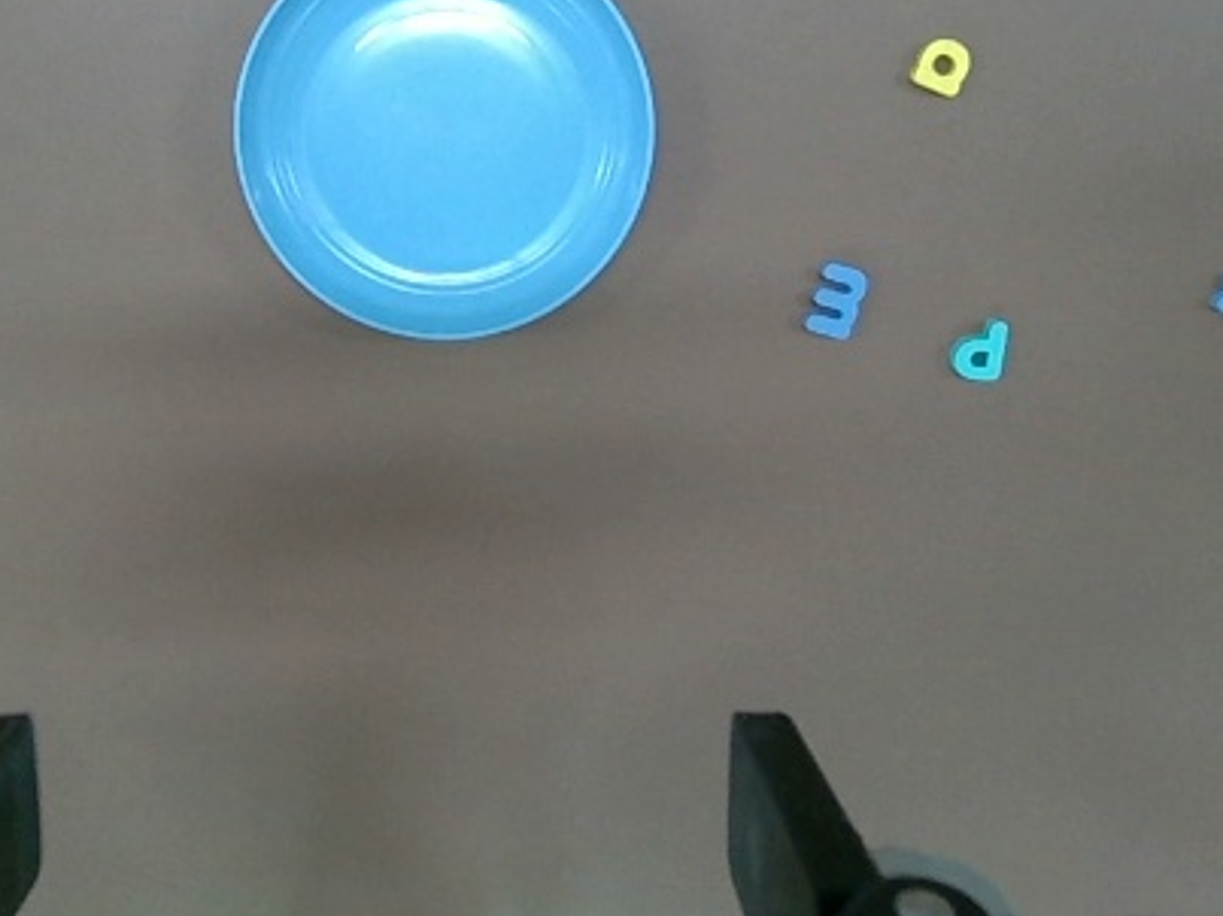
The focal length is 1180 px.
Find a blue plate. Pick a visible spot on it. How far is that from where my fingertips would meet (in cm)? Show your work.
Where the fingertips would meet: at (387, 739), depth ≈ 16.4 cm
Blue plate: at (441, 92), depth ≈ 57.0 cm
Ahead = object depth - fingertip depth = 57.0 - 16.4 = 40.6 cm
Right of the fingertips ≈ 0.1 cm
Down from the fingertips ≈ -16.0 cm
Straight-line distance = sqrt(ahead^2 + right^2 + down^2) = sqrt(40.6^2 + 0.1^2 + (-16.0)^2) = 43.6 cm
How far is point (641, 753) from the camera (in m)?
0.657
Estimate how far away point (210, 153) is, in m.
0.580
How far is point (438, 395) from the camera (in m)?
0.609
